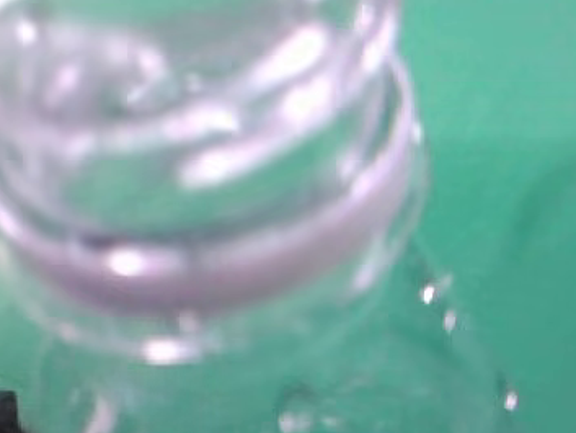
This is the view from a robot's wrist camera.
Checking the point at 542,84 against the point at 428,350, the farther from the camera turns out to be the point at 542,84.
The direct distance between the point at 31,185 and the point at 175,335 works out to 0.110 metres.
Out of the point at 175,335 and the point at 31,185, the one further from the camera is the point at 31,185.
